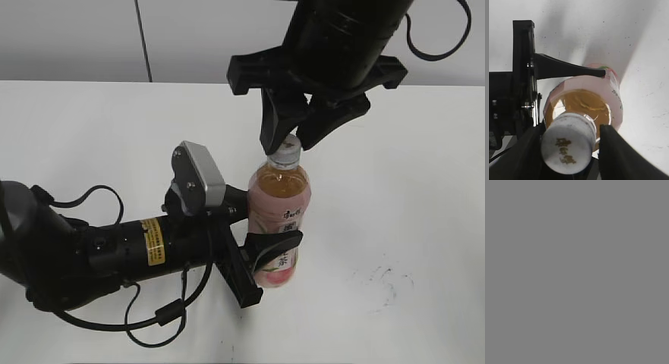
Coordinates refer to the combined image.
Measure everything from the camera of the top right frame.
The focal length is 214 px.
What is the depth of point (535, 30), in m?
0.325
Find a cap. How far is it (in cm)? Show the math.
Pixel: (567, 146)
Edge pixels: (562, 174), (574, 113)
Size in pixels = √((574 − 562)² + (174 − 113)²) = 62 px
Actual size ≈ 3.4 cm
Distance = focal length × actual size / size in pixels = 214 × 3.4 / 62 = 11.7 cm
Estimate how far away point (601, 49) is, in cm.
31.2
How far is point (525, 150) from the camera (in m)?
0.090
